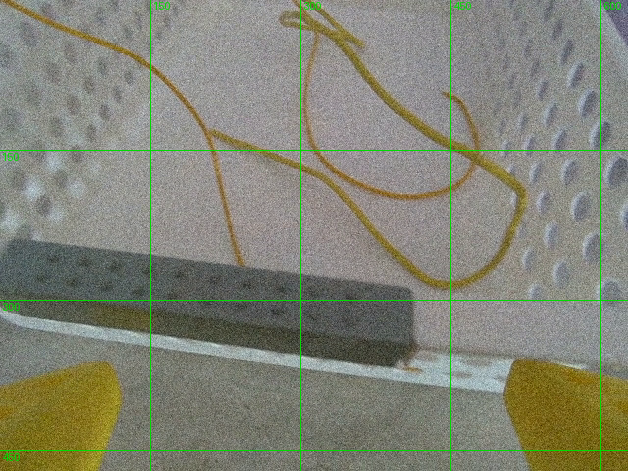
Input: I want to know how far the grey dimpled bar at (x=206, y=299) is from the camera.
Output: ~6.8 centimeters.
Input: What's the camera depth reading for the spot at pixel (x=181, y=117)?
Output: ~21.7 centimeters.
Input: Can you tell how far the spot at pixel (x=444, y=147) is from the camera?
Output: ~20.3 centimeters.
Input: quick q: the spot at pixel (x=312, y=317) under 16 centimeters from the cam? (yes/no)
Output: Yes.
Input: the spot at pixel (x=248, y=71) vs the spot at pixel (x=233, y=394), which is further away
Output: The spot at pixel (x=248, y=71).
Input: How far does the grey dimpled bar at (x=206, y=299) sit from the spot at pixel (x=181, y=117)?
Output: ~17.7 centimeters.
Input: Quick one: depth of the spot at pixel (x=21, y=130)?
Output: ~14.4 centimeters.
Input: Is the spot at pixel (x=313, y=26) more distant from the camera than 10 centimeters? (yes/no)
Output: Yes.
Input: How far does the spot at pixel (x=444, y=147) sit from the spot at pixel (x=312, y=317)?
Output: ~16.6 centimeters.
